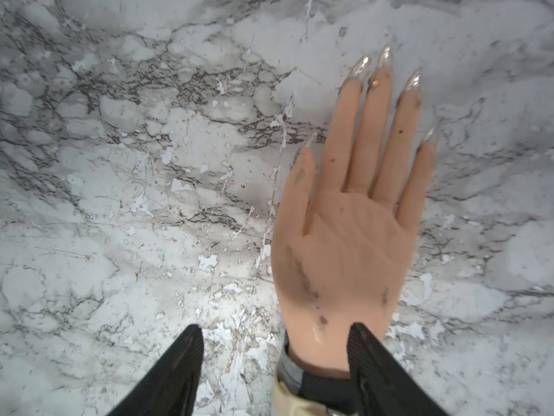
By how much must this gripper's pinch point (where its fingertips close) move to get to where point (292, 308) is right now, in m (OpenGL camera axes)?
(0.011, -0.001, -0.034)

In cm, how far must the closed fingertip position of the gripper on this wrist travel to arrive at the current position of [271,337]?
9.5

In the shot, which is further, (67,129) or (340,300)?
(67,129)

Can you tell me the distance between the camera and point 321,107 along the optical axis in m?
0.174

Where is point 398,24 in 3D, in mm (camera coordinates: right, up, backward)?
(87, 123, -170)

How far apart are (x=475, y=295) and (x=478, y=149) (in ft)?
0.319

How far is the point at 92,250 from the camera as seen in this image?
0.613ft

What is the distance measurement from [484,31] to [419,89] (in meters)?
0.056

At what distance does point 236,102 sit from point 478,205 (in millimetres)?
189

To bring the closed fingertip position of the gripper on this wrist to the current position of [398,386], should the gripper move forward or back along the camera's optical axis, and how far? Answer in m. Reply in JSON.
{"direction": "back", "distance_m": 0.029}

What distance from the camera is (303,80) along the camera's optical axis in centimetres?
17.4

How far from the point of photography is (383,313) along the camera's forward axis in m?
0.135

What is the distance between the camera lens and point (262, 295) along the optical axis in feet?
0.590

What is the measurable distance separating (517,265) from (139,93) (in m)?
0.306

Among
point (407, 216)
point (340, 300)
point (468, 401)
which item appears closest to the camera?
point (340, 300)

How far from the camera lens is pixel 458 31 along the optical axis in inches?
6.60

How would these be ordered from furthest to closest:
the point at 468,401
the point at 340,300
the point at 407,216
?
the point at 468,401 > the point at 407,216 > the point at 340,300

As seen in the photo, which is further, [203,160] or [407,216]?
[203,160]

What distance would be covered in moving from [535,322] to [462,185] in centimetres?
10.3

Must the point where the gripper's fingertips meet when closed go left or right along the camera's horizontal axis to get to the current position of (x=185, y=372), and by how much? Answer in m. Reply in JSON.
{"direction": "left", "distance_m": 0.029}

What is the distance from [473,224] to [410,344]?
9.3 centimetres

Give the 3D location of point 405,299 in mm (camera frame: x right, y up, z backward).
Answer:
(94, -62, -175)

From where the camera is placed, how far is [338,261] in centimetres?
13.4

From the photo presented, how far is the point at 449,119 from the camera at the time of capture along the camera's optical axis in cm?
17.0

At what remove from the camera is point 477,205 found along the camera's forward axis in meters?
0.171

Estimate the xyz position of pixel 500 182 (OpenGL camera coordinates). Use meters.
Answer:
(0.157, 0.016, -0.169)
